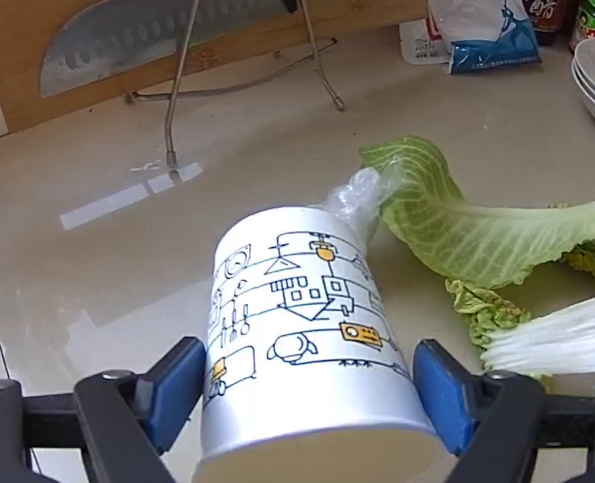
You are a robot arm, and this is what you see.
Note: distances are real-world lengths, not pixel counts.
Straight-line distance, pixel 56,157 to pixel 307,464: 33.7 centimetres.
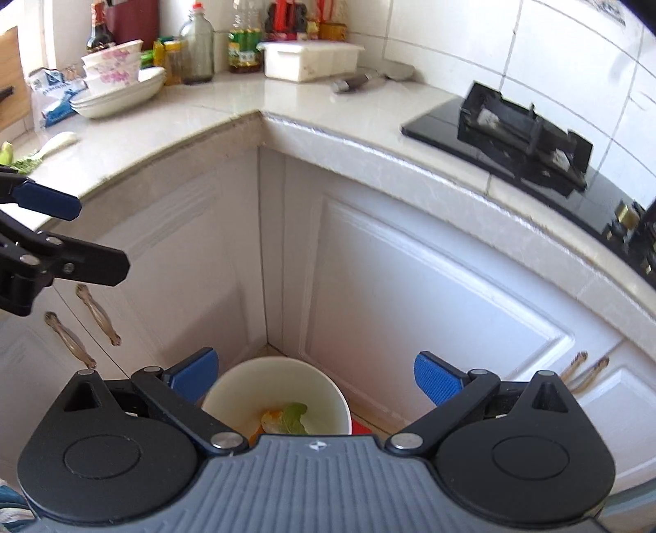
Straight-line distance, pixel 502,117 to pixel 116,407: 57.5 centimetres.
